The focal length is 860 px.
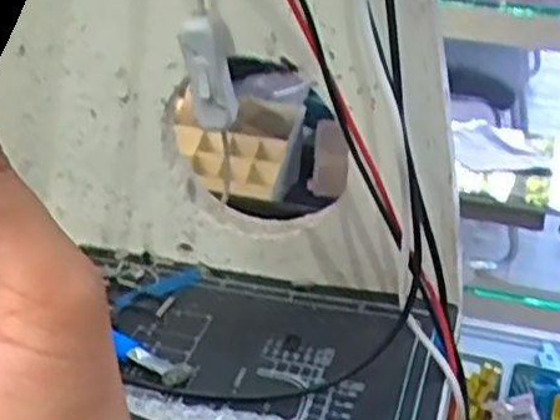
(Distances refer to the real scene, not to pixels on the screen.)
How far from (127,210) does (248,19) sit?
137mm

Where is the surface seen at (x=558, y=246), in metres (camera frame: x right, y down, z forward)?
(0.274, 0.036, 0.831)

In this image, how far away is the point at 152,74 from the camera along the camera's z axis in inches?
17.00

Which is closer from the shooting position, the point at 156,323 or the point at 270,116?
the point at 156,323

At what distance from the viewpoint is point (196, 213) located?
0.471 metres

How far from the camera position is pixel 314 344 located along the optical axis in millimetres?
428

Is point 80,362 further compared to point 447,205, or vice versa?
point 447,205

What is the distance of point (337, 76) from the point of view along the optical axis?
1.324 ft

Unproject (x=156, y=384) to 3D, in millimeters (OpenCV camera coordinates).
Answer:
(-57, 81, 402)

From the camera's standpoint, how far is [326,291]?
0.466 m

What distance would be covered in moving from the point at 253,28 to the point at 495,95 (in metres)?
1.116

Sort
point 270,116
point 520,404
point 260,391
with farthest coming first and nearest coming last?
1. point 520,404
2. point 270,116
3. point 260,391

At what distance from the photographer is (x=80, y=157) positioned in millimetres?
472

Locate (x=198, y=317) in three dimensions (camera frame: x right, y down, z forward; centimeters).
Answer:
(-4.2, 5.6, 45.0)

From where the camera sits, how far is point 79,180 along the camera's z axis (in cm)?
48.0

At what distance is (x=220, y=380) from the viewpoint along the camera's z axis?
0.410 m

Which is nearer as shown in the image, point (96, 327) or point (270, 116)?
point (96, 327)

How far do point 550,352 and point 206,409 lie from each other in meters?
0.796

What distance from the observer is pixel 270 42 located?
1.338 ft

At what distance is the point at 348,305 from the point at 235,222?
0.256 feet

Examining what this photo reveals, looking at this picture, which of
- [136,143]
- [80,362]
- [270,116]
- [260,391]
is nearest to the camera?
[80,362]

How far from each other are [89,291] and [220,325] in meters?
0.255

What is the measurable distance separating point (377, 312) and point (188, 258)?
0.366 ft
